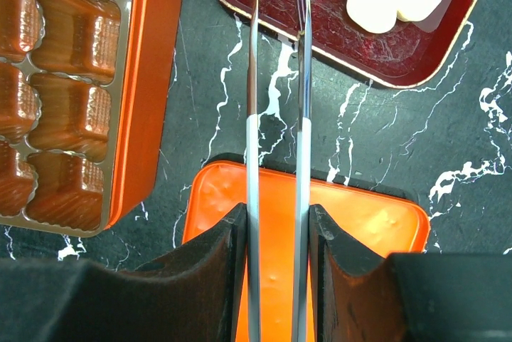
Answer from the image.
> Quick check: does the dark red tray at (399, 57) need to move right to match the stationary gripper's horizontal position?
Nope
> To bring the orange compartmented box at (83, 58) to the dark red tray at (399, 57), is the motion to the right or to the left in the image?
Right
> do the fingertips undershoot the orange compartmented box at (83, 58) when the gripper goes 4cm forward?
Yep
